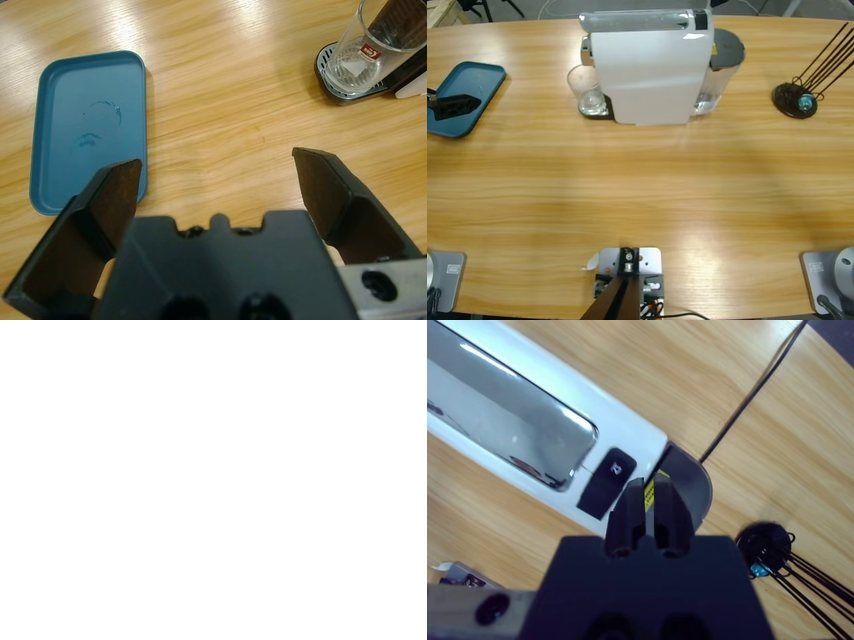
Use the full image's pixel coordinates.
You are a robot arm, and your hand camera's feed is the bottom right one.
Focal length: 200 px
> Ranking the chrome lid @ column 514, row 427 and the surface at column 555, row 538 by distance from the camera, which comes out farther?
surface at column 555, row 538
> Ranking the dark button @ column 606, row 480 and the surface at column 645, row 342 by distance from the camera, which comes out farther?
surface at column 645, row 342
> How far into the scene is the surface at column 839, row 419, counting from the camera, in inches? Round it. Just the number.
14
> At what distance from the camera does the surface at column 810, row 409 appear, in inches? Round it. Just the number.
13
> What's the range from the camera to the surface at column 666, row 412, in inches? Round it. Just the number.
13
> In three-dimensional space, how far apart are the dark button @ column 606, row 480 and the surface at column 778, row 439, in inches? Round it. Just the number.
14
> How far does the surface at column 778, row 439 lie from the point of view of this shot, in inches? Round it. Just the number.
14
